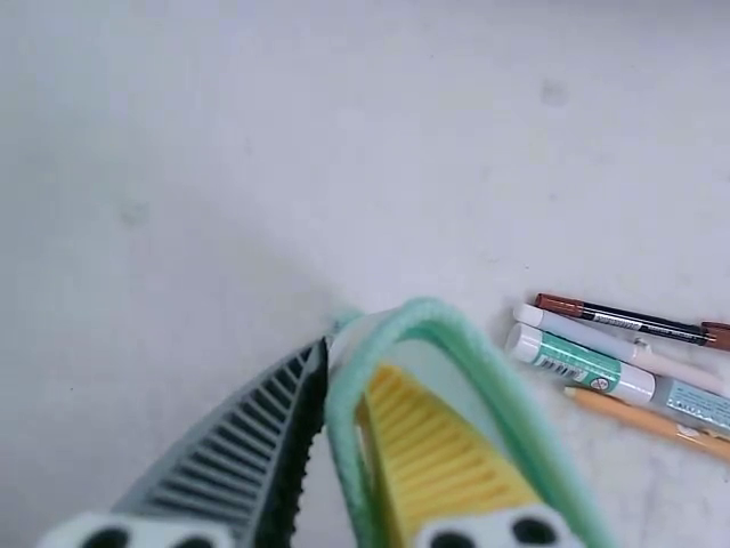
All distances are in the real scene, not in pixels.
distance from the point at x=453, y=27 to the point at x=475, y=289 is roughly 13.1 centimetres
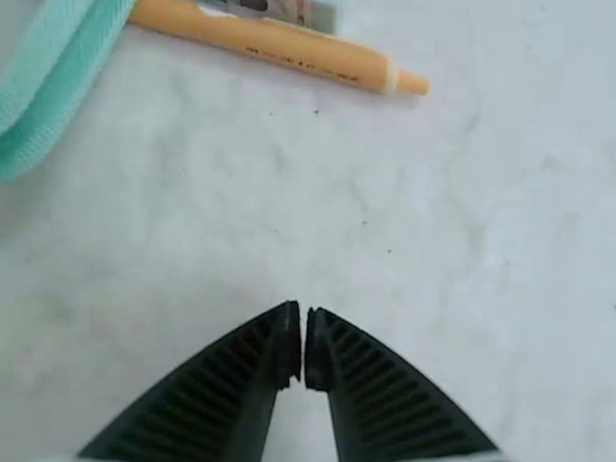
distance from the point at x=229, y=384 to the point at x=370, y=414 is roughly 2.8 centimetres
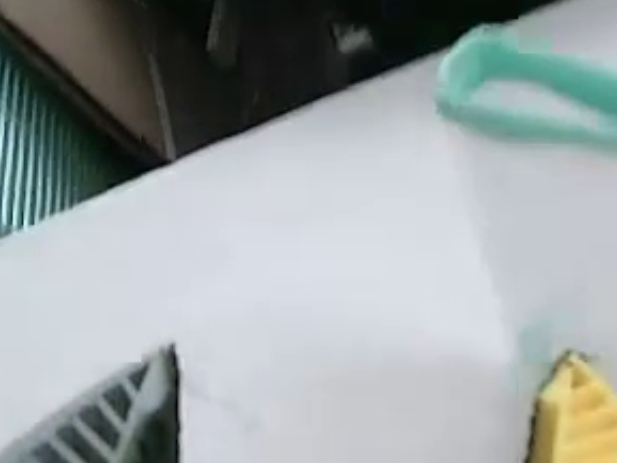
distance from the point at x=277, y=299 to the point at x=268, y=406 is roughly 6.7 centimetres
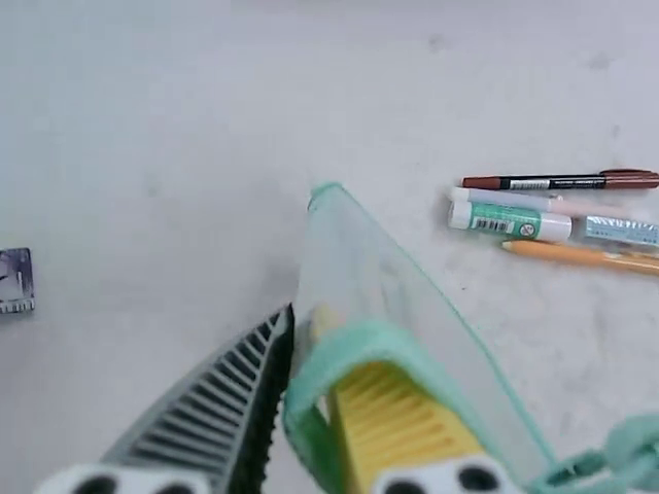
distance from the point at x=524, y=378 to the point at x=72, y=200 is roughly 35.8 centimetres
